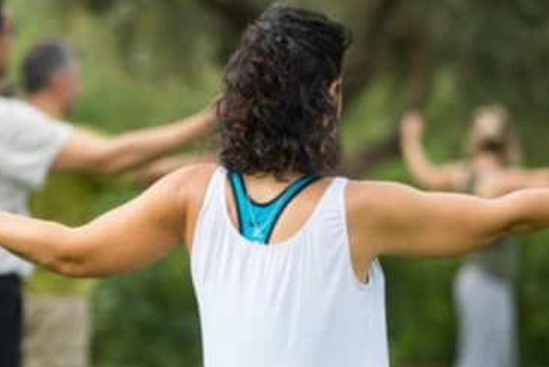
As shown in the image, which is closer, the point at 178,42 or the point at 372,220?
the point at 372,220

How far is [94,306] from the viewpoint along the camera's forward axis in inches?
1072

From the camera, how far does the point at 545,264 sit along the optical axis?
2905cm

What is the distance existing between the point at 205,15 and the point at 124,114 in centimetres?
746

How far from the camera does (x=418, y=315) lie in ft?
97.6

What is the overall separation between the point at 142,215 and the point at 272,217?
0.31 metres

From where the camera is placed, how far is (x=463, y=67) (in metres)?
21.3

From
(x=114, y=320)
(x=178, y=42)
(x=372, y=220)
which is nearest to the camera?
(x=372, y=220)

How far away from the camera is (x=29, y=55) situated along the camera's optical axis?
11.6m

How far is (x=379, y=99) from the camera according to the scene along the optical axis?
1055 inches

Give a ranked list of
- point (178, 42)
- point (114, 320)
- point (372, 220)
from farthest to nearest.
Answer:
point (114, 320), point (178, 42), point (372, 220)

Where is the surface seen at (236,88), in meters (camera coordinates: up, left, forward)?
(0.19, 0.08, 6.26)

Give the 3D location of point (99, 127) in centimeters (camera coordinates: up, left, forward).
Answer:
(54, 168, 2924)

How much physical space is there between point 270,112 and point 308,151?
110 mm

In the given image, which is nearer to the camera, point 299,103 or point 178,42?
point 299,103

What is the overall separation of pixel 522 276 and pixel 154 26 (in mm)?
8412

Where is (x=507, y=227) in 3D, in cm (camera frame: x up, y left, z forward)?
(-9, -48, 630)

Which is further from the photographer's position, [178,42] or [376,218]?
[178,42]

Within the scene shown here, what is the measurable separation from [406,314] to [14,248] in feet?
76.6

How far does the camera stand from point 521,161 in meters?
25.2

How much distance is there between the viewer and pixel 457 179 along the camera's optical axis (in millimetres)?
16253

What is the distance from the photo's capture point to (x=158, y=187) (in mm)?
6353

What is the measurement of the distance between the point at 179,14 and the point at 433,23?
1803mm
